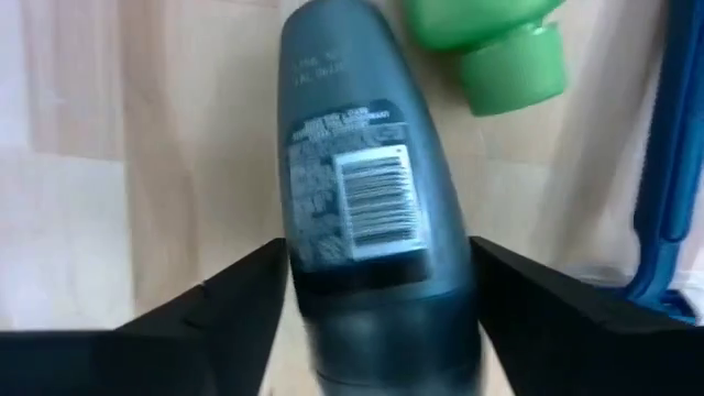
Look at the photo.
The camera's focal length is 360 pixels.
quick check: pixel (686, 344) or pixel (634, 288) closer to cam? pixel (686, 344)
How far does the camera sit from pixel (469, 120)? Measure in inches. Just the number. 4.0
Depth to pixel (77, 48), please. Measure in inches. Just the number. 3.9
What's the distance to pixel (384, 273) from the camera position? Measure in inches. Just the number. 2.8
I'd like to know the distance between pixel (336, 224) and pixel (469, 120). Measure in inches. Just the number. 2.1
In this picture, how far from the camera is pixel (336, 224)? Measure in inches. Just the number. 2.9
